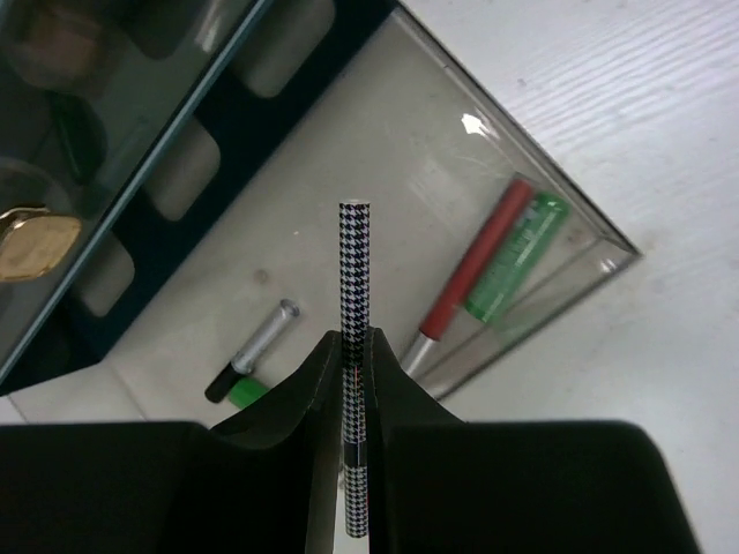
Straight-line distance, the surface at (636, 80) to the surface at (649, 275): 9 centimetres.
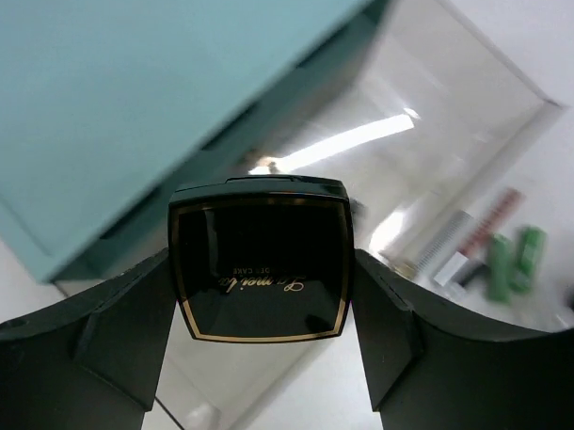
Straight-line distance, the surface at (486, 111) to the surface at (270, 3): 28 centimetres.
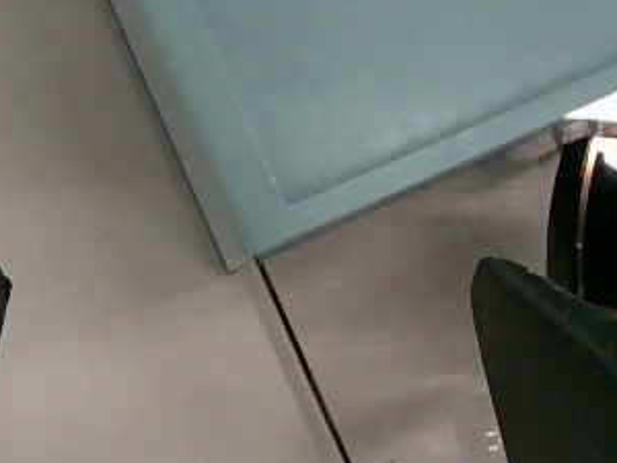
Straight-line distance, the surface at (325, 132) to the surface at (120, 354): 19 centimetres.
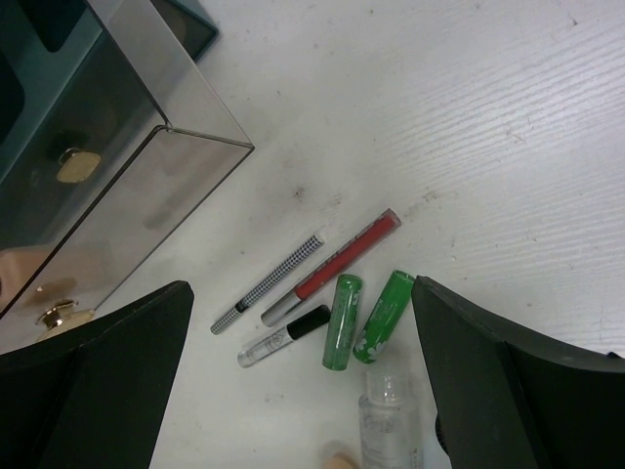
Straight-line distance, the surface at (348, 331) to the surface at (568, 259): 15 centimetres.
